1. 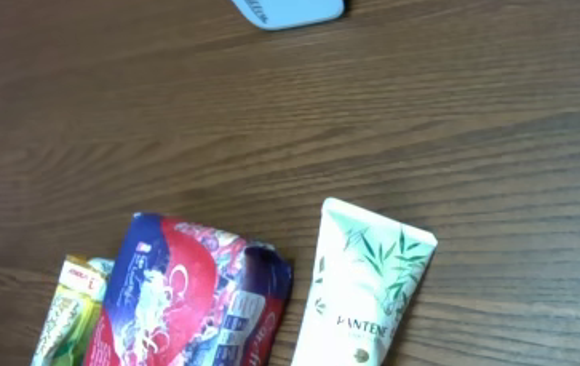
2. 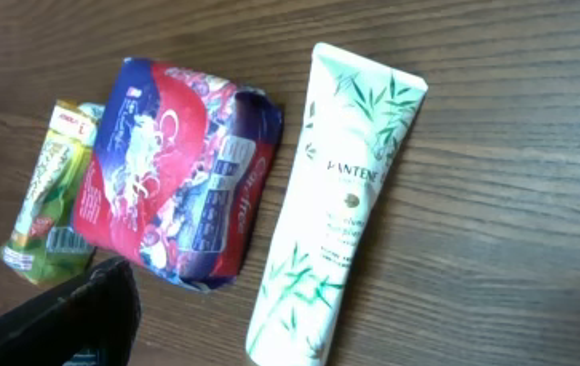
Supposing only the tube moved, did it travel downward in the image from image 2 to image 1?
Yes.

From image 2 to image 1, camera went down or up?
Up.

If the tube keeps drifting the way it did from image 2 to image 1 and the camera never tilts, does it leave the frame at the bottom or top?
Bottom.

